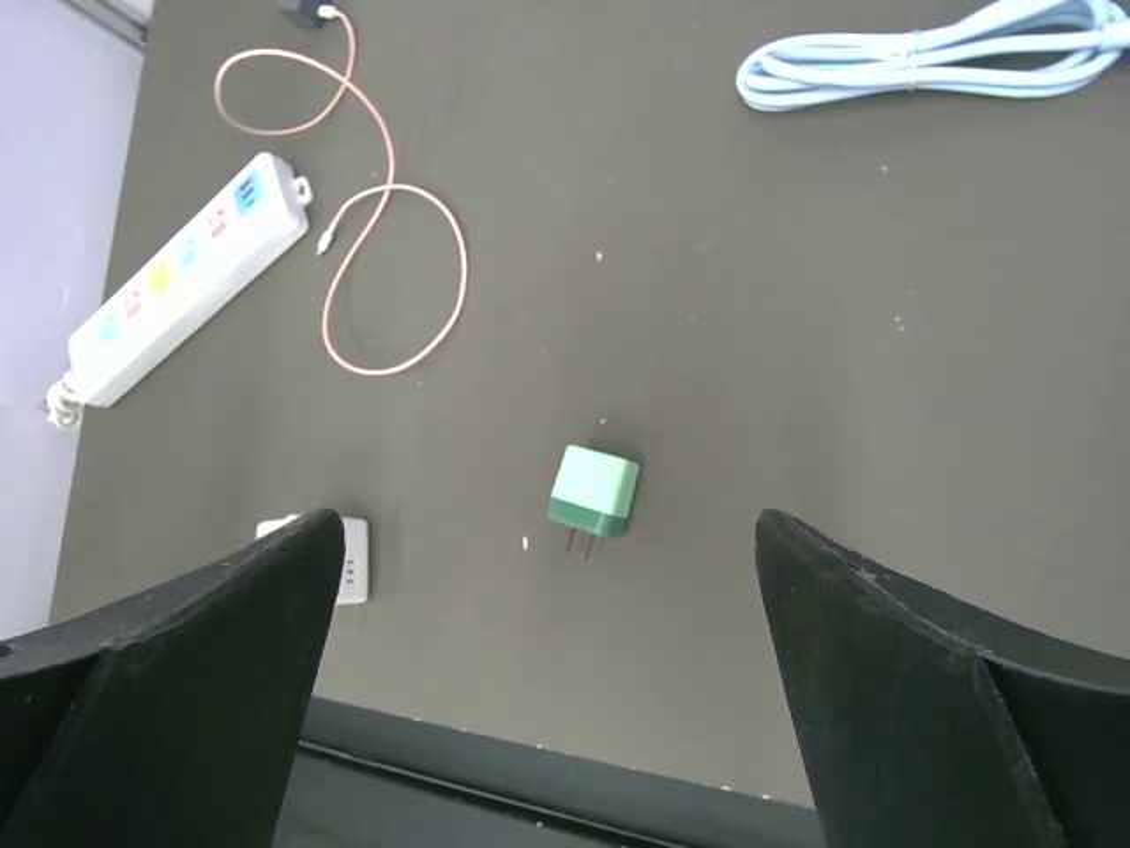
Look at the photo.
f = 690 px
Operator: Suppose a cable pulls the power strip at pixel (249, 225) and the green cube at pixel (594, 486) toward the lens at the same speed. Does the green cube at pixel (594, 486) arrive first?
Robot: Yes.
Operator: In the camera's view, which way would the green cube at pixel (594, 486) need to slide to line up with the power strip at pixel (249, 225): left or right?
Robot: Left.
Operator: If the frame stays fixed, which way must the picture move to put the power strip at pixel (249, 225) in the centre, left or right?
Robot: Right.
